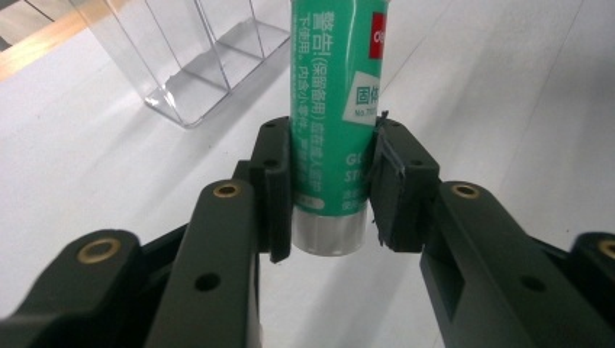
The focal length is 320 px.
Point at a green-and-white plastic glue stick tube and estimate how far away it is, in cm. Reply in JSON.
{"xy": [338, 25], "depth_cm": 8.1}
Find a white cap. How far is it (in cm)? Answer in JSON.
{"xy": [327, 235], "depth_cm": 10.1}
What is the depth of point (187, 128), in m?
0.224
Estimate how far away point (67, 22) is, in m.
0.363
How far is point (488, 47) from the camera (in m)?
0.240
